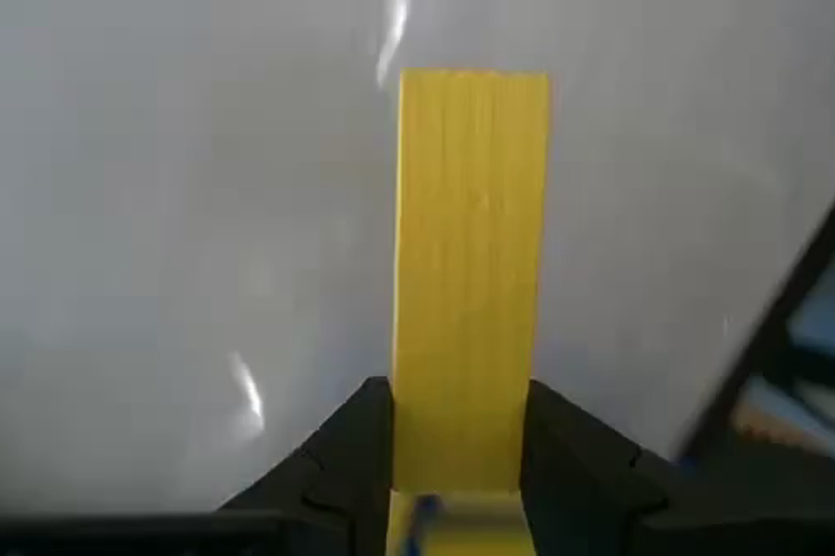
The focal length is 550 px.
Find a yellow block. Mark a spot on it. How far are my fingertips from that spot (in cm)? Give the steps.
Where the fingertips would meet: pixel (455, 402), depth ≈ 11.0 cm
Yellow block: pixel (472, 111), depth ≈ 9.2 cm
Ahead = object depth - fingertip depth = 9.2 - 11.0 = -1.8 cm
Right of the fingertips ≈ 0.1 cm
Down from the fingertips ≈ -5.2 cm
Distance = √(ahead² + right² + down²) = √((-1.8)² + 0.1² + (-5.2)²) = 5.5 cm
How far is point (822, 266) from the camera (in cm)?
30.0
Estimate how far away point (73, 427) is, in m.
0.24
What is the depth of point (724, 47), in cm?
24.3
